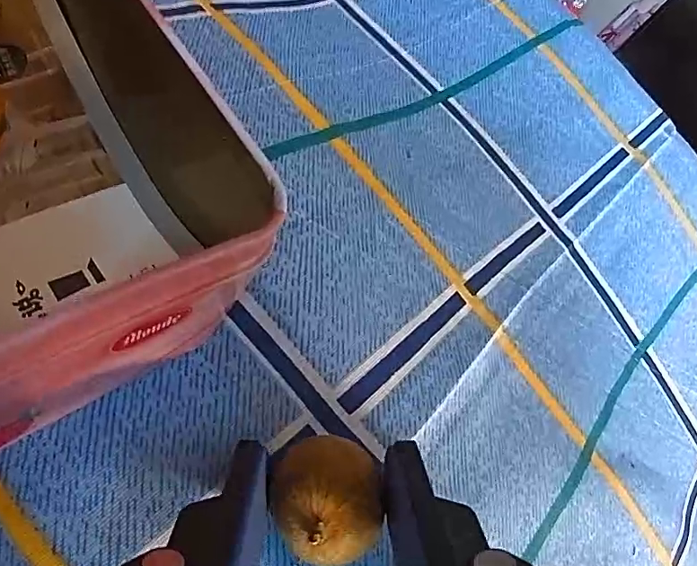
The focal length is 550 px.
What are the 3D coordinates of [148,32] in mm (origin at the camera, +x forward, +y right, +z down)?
(123, -50, -64)

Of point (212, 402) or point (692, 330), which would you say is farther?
point (692, 330)

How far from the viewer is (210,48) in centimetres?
19.5

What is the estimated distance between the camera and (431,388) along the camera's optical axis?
16.5cm

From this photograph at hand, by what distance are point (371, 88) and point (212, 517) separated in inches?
7.83

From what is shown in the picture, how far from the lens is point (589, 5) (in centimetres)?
243.0

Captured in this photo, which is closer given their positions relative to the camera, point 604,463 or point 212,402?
point 212,402

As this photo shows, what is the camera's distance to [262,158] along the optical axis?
4.36 inches

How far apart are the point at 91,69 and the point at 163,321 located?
4.18 inches

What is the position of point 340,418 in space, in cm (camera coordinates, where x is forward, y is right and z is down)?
(14.5, -0.2, 3.6)

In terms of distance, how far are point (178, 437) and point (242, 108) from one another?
0.387ft

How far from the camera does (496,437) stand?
17.1 centimetres

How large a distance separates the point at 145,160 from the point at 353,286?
0.240ft

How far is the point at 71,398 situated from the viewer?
102 mm

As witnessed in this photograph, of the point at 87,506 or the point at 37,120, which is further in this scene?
the point at 37,120

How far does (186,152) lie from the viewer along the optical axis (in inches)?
5.07

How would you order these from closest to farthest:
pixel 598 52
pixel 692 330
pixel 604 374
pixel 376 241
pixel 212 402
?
pixel 212 402 → pixel 376 241 → pixel 604 374 → pixel 692 330 → pixel 598 52

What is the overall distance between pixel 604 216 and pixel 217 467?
223 millimetres

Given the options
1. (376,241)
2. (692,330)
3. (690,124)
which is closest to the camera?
(376,241)

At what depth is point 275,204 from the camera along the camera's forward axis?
0.11 meters

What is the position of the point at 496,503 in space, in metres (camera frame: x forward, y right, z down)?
(0.157, 0.047, 0.068)

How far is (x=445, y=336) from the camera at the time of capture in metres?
0.18

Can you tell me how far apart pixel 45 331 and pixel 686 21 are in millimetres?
2025
